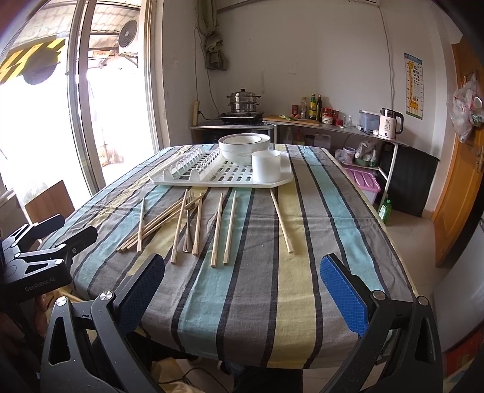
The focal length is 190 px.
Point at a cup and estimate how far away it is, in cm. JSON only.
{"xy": [266, 161], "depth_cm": 39.9}
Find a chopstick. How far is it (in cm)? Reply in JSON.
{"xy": [281, 223], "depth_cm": 30.8}
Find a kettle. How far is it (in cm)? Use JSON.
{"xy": [387, 131], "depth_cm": 98.7}
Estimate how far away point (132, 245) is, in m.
0.27
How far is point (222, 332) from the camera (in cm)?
15.7
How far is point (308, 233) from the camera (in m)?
0.29
